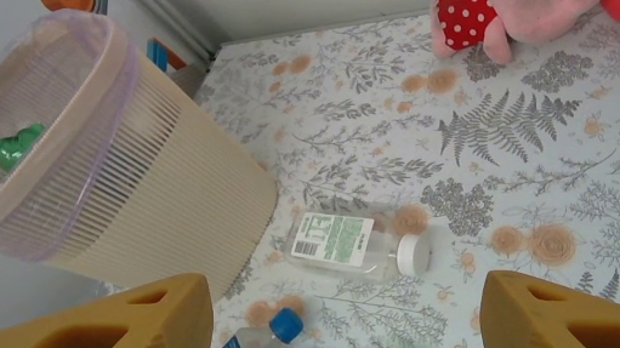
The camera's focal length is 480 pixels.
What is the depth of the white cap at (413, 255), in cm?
45.7
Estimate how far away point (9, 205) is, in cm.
38.8
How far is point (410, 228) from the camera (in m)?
0.52
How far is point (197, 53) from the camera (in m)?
0.99
